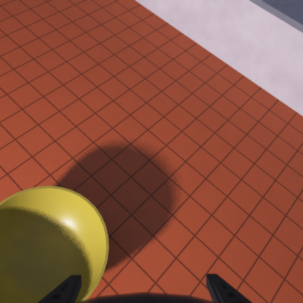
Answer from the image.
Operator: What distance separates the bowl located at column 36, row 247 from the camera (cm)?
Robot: approx. 36.3cm
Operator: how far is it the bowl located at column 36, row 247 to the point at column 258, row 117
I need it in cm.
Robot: approx. 43.2cm
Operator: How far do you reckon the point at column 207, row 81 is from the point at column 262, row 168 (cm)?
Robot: approx. 20.1cm
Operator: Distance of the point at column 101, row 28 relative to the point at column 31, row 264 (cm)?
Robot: approx. 47.5cm
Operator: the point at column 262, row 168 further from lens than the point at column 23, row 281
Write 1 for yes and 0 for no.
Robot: 1
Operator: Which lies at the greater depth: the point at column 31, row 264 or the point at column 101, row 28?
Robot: the point at column 101, row 28
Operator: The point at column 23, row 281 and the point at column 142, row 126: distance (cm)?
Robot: approx. 28.2cm
